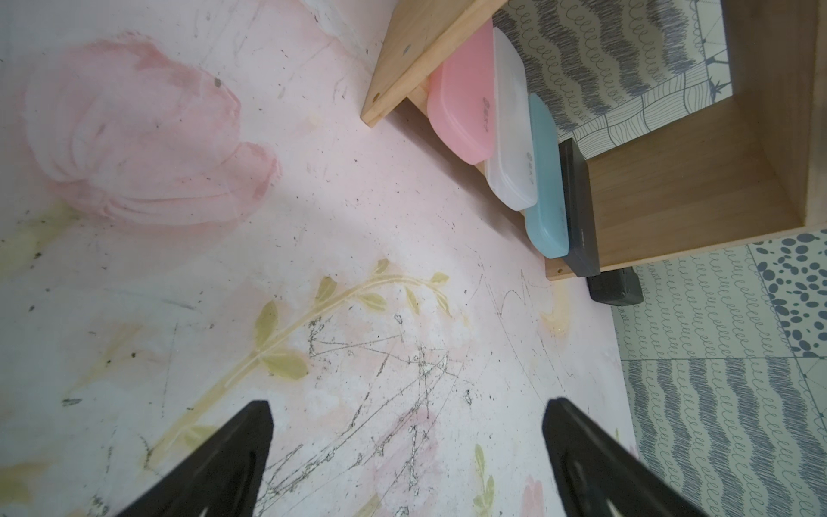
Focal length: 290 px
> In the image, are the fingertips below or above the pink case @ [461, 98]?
Below.
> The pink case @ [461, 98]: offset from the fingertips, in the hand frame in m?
Right by 0.044 m, up by 0.086 m, forward by 0.208 m.
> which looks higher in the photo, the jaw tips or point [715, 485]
The jaw tips.
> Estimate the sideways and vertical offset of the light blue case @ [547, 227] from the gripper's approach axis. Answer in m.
Right by 0.150 m, down by 0.031 m.
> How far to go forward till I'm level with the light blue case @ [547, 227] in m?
0.227 m.
